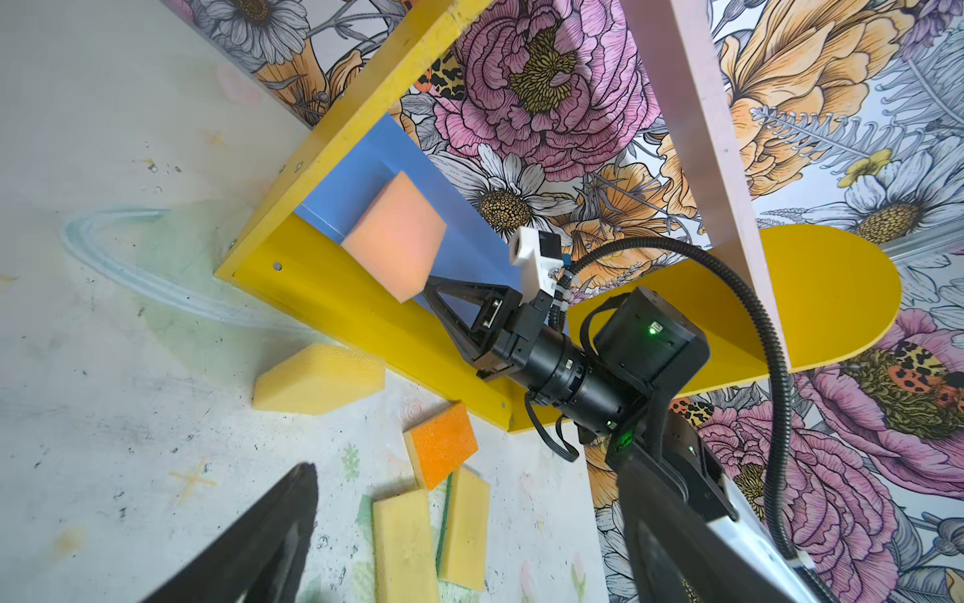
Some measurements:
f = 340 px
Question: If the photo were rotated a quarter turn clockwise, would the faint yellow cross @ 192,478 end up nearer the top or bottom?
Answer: top

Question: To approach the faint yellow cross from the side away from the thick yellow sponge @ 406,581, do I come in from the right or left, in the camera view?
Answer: left

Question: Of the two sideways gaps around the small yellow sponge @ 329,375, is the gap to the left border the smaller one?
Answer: yes

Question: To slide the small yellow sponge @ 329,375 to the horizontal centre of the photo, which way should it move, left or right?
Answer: right

